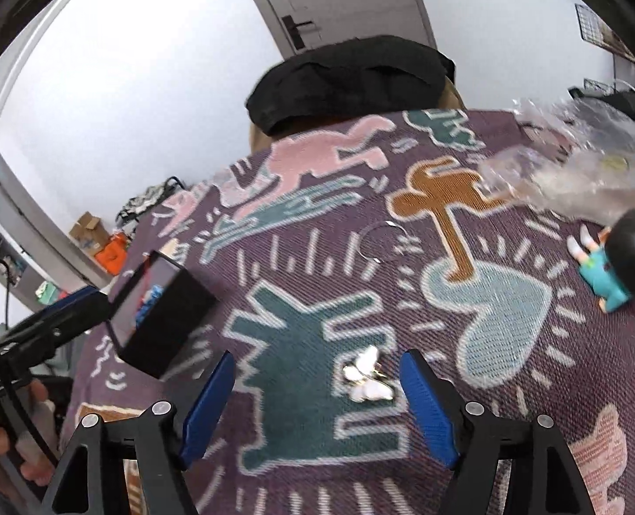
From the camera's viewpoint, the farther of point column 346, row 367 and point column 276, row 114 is point column 276, row 114.
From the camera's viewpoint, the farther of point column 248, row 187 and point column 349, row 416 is point column 248, row 187.
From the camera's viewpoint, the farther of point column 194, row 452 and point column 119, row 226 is point column 119, row 226.
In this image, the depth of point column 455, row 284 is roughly 19.4 cm.
